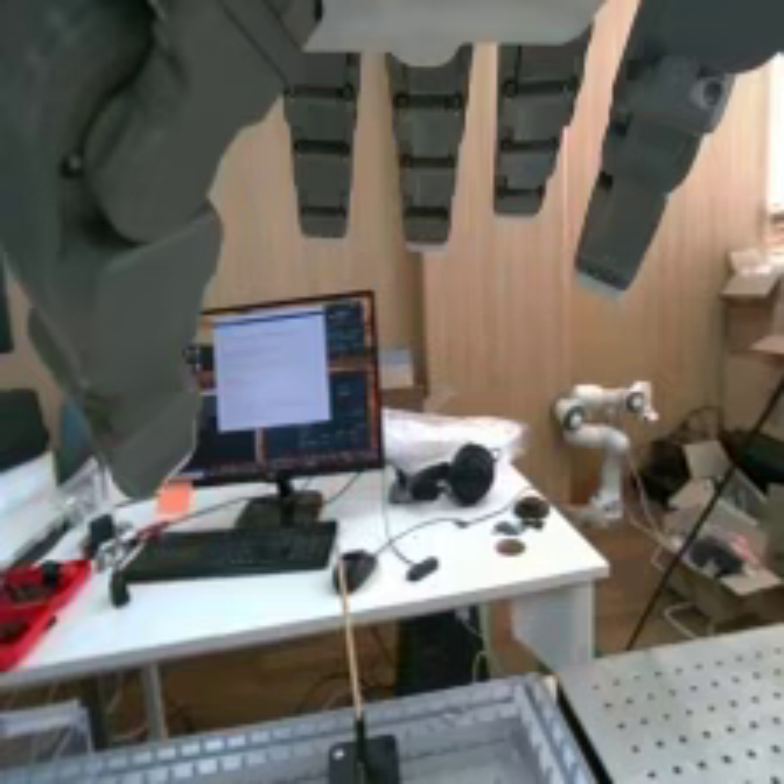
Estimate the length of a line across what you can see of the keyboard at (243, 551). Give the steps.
Real size ≈ 41.6 cm
Edge pixels: (133, 559), (329, 546)
Apparent size = √((329 − 133)² + (559 − 546)²) = 196 px
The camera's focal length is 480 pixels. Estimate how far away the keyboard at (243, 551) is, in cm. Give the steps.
Depth = focal length × real size ÷ apparent size = 480 × 41.6 ÷ 196 = 101.9 cm
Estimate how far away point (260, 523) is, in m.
1.122
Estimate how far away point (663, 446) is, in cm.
307.3
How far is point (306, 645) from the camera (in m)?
2.032
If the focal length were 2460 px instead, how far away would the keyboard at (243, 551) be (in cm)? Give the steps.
Depth = focal length × real size ÷ apparent size = 2460 × 41.6 ÷ 196 = 522.1 cm
